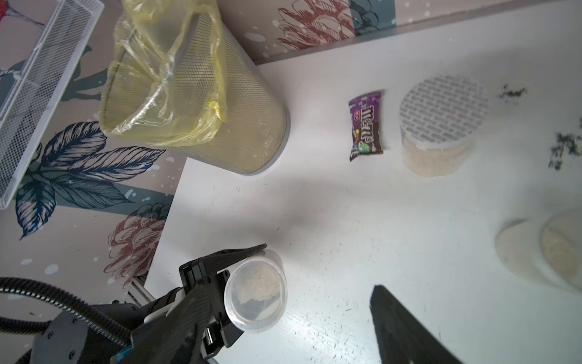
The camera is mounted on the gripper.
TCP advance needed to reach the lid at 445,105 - 178mm
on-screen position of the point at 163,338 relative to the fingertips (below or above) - below
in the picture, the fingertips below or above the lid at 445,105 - below
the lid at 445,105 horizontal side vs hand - right
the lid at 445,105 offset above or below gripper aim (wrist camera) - up: 55mm
